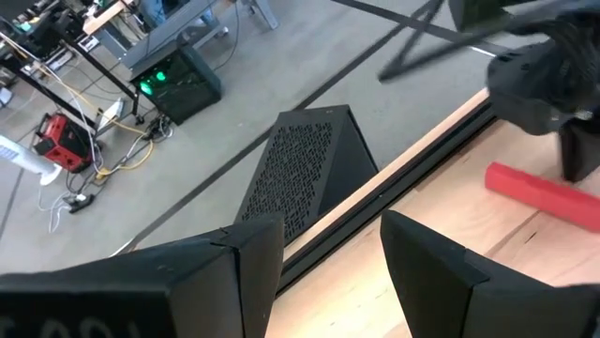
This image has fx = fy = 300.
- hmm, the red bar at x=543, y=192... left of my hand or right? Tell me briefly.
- Right.
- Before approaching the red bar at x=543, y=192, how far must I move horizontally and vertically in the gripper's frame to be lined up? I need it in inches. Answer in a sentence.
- It's 7.9 inches to the right and 2.0 inches down in the gripper's frame.
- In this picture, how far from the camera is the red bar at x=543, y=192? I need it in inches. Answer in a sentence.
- I'd say 10.4 inches.
